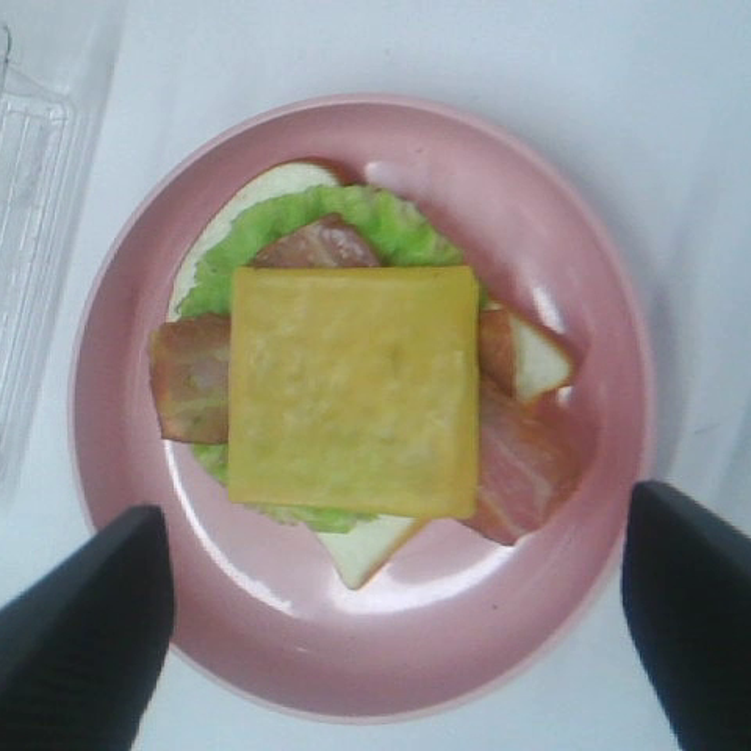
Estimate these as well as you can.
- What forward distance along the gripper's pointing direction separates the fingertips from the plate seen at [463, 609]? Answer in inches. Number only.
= 4.8
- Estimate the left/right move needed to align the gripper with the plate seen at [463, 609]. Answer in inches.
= right 1.2
